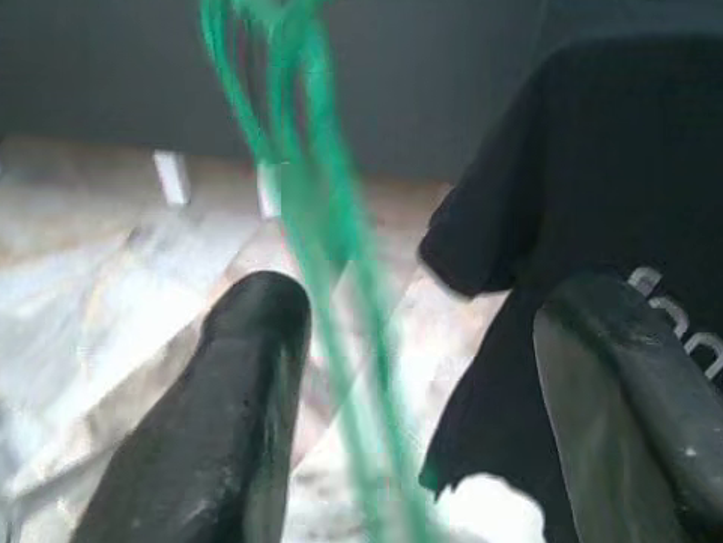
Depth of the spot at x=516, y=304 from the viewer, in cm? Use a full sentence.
The z-distance from the camera to the spot at x=516, y=304 is 45cm.
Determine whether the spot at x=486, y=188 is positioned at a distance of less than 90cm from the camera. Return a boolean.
True
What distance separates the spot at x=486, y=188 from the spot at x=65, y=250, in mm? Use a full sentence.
The spot at x=65, y=250 lies at a distance from the spot at x=486, y=188 of about 950mm.
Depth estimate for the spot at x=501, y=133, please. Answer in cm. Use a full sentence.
The camera is separated from the spot at x=501, y=133 by 37cm.
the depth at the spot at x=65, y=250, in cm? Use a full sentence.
Looking through the camera, the spot at x=65, y=250 is about 111cm away.
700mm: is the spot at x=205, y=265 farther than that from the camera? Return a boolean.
True
